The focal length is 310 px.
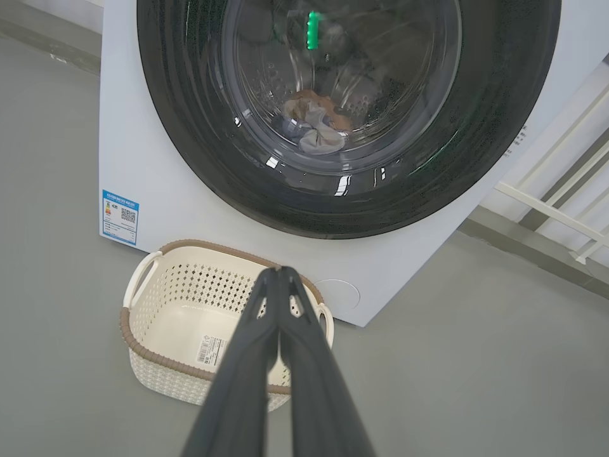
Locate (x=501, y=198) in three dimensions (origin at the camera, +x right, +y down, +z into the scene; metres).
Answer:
(0.956, -0.146, 1.542)

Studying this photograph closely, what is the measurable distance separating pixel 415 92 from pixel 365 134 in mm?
95

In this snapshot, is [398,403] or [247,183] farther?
[398,403]

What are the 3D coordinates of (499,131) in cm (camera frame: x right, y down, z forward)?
(23.5, -11.7, 37.9)

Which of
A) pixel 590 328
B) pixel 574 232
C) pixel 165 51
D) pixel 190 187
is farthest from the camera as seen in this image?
pixel 574 232

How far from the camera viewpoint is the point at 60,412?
1.226 ft

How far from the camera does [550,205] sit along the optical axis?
1.473m

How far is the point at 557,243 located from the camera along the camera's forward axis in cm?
159.9

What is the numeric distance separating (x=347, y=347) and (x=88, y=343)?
46.8cm

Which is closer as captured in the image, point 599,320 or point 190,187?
point 190,187

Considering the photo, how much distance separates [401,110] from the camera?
447mm

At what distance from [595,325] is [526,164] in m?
0.688

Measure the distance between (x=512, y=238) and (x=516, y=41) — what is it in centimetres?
131.1

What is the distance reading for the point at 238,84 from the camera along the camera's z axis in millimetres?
419

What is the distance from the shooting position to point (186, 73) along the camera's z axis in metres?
0.373

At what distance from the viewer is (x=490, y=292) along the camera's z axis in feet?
3.583

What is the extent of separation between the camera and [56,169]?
0.675 meters
